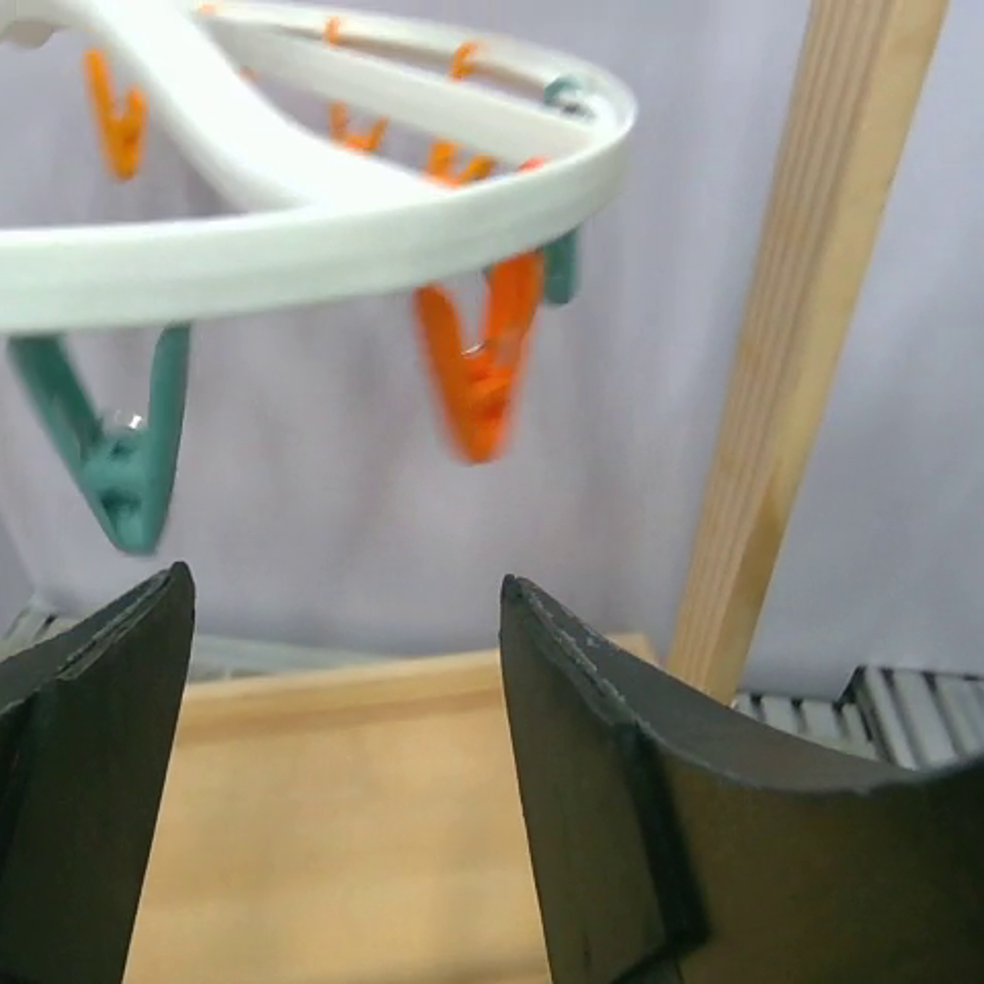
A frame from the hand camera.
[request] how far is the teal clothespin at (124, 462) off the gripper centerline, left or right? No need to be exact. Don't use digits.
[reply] left: forty-seven millimetres
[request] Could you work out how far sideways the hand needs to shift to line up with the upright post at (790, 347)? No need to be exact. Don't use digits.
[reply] right: one hundred sixty-six millimetres
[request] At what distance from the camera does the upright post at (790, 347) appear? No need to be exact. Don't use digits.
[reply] three hundred thirteen millimetres
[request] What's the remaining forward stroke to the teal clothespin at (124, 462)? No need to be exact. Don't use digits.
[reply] twenty-nine millimetres
